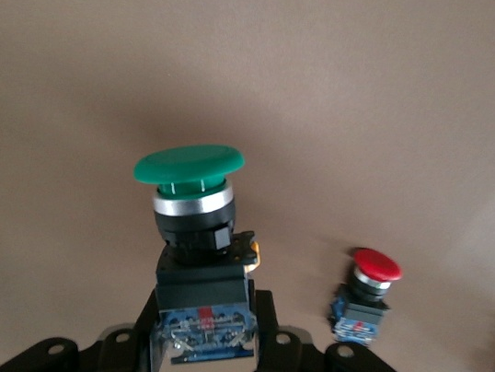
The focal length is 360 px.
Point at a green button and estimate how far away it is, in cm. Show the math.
Position in the image: (189, 169)
Endpoints: (134, 176), (239, 167)
Size in pixels = sqrt((239 - 134)^2 + (176 - 167)^2) = 105 px
Actual size ≈ 3.7 cm
Distance = focal length * actual size / size in pixels = 360 * 3.7 / 105 = 12.7 cm
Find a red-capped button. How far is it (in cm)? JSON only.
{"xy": [367, 293], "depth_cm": 29.1}
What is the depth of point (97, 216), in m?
0.299
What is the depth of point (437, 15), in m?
0.259
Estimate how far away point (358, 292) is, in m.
0.294
